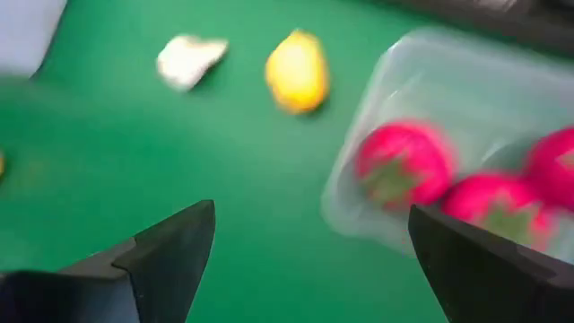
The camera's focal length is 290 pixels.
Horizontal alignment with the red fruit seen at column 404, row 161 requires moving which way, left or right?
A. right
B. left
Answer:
A. right
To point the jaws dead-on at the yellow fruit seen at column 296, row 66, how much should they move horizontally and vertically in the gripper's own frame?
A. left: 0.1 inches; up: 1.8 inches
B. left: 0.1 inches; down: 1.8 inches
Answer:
A. left: 0.1 inches; up: 1.8 inches
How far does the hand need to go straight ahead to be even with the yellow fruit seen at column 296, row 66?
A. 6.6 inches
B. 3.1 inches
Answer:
A. 6.6 inches
